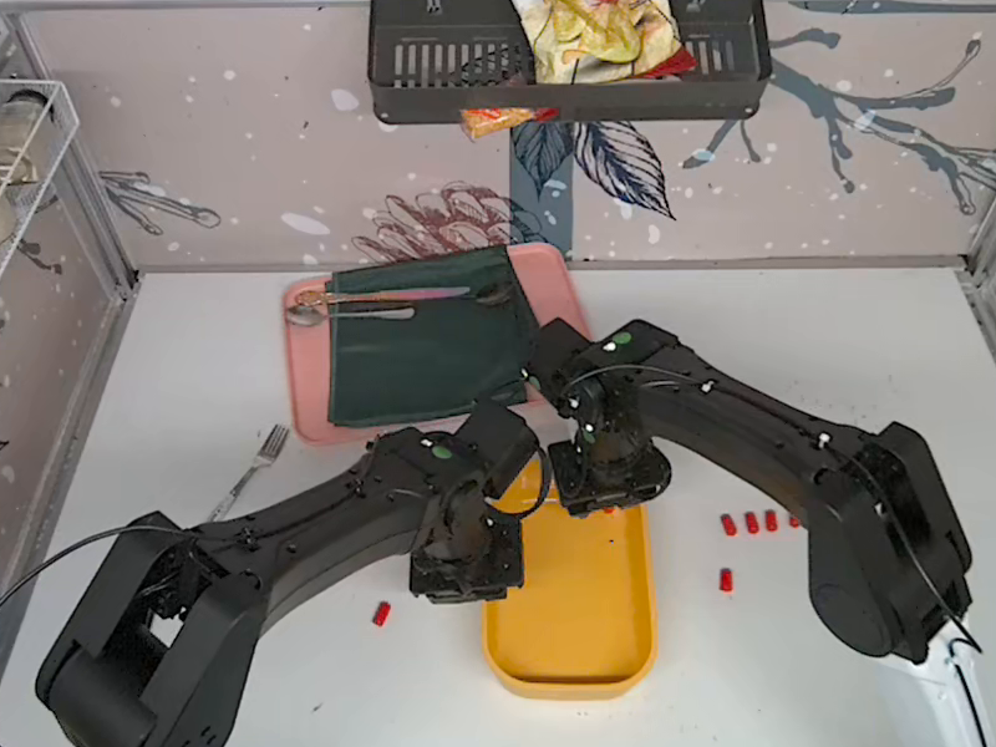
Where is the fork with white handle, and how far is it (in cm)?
(270, 448), 105.2 cm
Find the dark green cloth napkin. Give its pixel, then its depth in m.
(375, 364), 1.122 m
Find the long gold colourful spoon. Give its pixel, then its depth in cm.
(310, 293), 120.7 cm
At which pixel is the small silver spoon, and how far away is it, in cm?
(301, 313), 116.6 cm
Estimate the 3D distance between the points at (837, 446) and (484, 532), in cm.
30.9
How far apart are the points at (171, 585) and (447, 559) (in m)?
0.281
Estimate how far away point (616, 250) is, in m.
1.267
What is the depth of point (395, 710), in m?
0.862
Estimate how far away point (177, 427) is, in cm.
107.0
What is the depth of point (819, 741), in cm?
84.0
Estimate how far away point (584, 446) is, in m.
0.809
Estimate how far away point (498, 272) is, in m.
1.223
